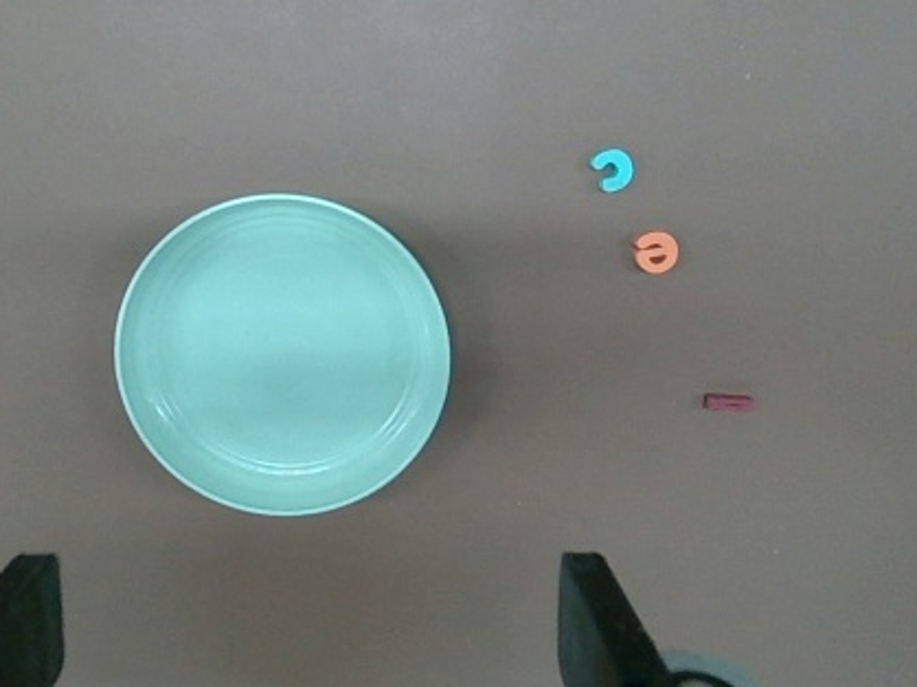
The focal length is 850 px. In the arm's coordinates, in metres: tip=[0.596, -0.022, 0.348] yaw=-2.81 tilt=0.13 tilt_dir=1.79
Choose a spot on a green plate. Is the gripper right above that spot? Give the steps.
Green plate: at (284, 356)
Spot straight below the gripper: (357, 233)
Error right in the picture ≈ -0.047 m
Error up in the picture ≈ -0.078 m
Picture right, in the arm's axes = (cos(yaw), sin(yaw)) = (cos(-2.81), sin(-2.81)) = (-0.946, -0.326)
Picture up, in the arm's axes = (-sin(yaw), cos(yaw)) = (0.326, -0.946)
Move = error right × picture right + error up × picture up = -0.047 × (-0.946, -0.326) + (-0.078) × (0.326, -0.946) = (0.019, 0.089) m
New position = tip + move = (0.596, -0.022) + (0.019, 0.089) = (0.615, 0.067) m
Length of the move = √(0.019² + 0.089²) = 0.091 m
Lined up (within 0.02 m)? 0.091 ≥ 0.02, so no
